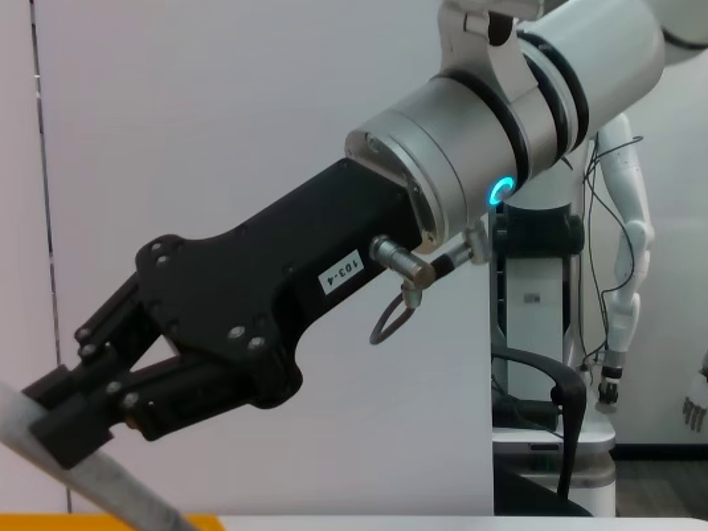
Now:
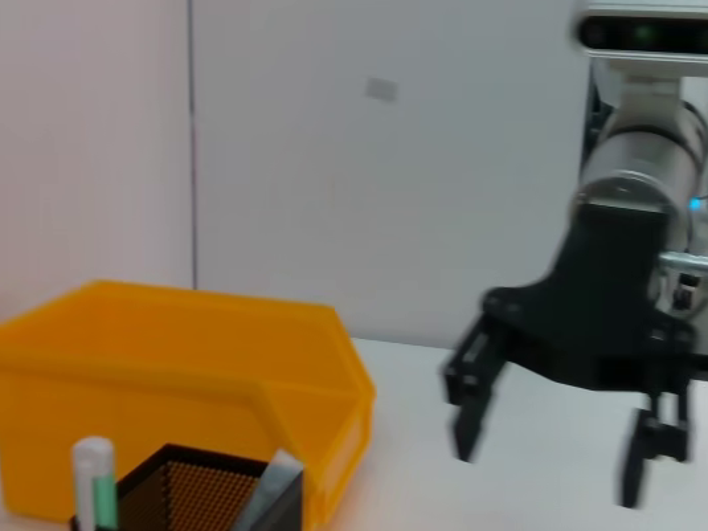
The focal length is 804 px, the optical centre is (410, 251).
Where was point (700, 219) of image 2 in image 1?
[615, 309]
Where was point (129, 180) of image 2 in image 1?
out of view
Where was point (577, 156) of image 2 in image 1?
[483, 280]
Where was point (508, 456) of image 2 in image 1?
out of view
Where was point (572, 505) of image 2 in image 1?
out of view
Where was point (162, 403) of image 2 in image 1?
out of view
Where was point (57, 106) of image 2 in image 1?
out of view
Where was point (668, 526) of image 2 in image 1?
out of view
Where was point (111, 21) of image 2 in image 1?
out of view
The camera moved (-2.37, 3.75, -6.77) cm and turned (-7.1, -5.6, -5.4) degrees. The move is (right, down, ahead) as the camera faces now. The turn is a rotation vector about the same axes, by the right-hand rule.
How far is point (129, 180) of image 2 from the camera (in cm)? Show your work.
Same point in image 1: out of view, so can't triangulate
Depth ~ 74.3 cm
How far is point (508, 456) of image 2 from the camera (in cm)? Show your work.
Same point in image 1: out of view, so can't triangulate
Depth ~ 62.0 cm
